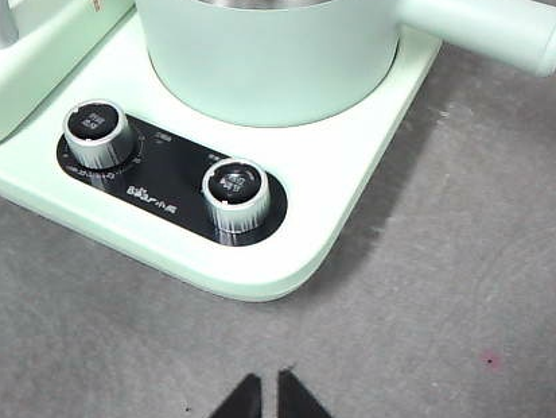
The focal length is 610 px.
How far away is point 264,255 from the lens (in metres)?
0.298

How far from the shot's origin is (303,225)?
30.8 cm

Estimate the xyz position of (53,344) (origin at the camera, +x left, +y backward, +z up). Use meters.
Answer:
(0.125, -0.332, -0.075)

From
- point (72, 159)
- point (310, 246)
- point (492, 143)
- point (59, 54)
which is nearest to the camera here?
point (310, 246)

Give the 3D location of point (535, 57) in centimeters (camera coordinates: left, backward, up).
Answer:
(-12.1, -29.5, 7.1)

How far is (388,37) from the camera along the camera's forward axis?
331mm

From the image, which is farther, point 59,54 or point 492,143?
point 492,143

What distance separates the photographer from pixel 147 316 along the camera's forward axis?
341 millimetres

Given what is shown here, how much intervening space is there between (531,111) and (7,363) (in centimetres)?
36.6

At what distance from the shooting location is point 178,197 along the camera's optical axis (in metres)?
0.316

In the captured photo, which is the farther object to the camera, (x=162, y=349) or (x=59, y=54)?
(x=59, y=54)

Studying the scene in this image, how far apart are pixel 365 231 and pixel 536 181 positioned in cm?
11.5

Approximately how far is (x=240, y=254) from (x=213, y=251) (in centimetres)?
1.4

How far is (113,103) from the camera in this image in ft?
1.073

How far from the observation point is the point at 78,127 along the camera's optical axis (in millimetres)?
319

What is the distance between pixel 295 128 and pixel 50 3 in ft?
0.508

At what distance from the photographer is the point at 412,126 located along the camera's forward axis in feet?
1.371

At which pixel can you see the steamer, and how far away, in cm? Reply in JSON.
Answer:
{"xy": [268, 54], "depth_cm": 30.1}
